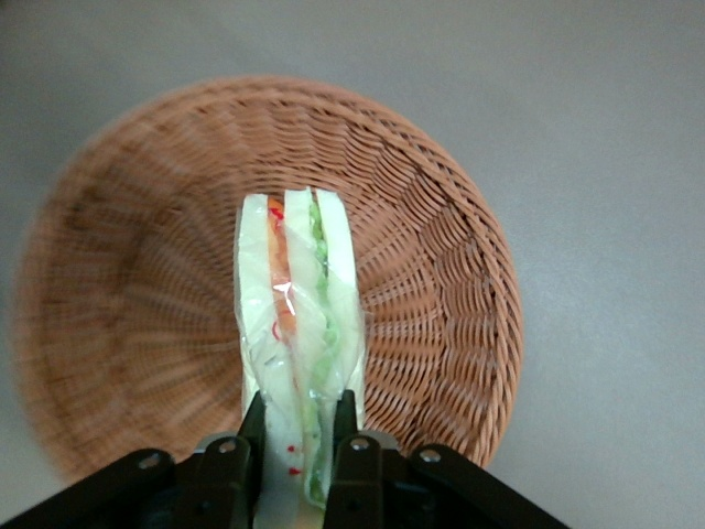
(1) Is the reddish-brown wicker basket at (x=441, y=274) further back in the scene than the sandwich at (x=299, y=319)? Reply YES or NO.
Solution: YES
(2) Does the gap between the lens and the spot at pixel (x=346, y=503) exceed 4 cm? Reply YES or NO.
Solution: YES
